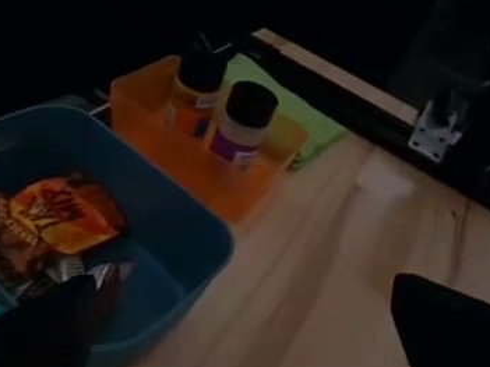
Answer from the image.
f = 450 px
Horizontally, is the gripper to the left or right of the blue bin at (45, 143) in the frame? Return JSON. Answer: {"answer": "right"}
Keeping the orange bin at (228, 189) where it is, which way must the blue bin at (45, 143) be moved to reach it, right or left? Return JSON. Answer: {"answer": "right"}
